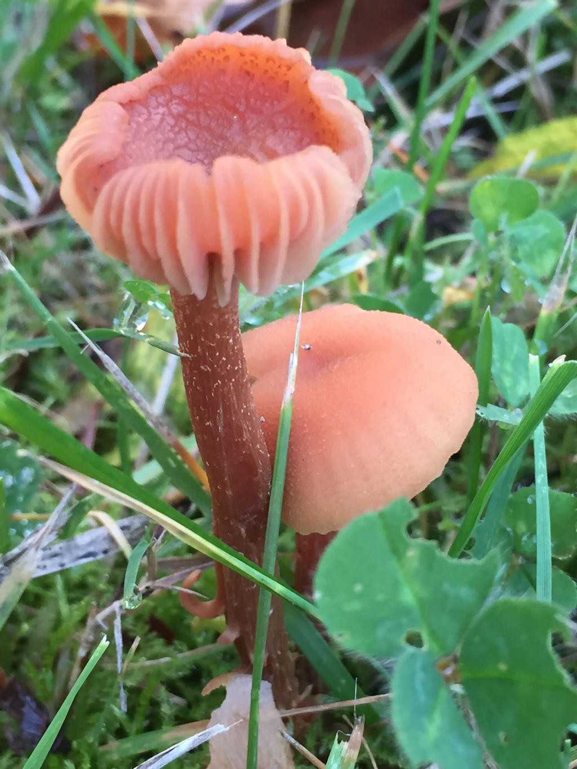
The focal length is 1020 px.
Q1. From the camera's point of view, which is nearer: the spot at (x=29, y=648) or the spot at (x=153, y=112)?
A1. the spot at (x=153, y=112)

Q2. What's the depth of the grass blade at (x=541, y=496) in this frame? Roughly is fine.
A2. approximately 12 centimeters

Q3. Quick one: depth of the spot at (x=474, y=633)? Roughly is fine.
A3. approximately 9 centimeters

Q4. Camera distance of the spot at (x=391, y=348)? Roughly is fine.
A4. approximately 12 centimeters

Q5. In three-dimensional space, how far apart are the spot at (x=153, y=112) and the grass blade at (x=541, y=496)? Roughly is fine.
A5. approximately 6 centimeters

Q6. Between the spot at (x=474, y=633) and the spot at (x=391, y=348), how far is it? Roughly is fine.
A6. approximately 4 centimeters

